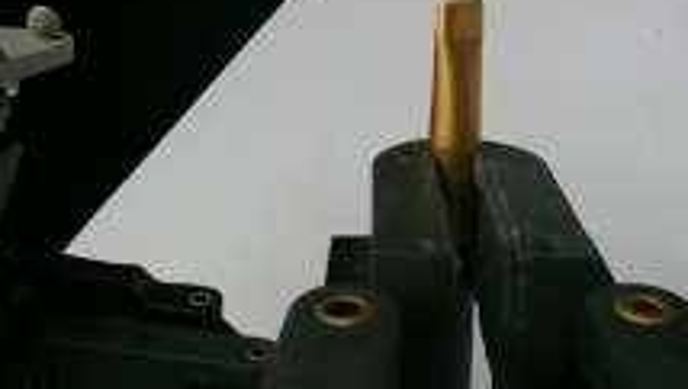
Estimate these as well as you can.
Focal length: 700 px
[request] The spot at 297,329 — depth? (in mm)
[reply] around 71 millimeters
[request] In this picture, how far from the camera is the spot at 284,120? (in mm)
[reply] around 430 millimeters
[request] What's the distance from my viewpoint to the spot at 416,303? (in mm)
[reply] around 81 millimeters
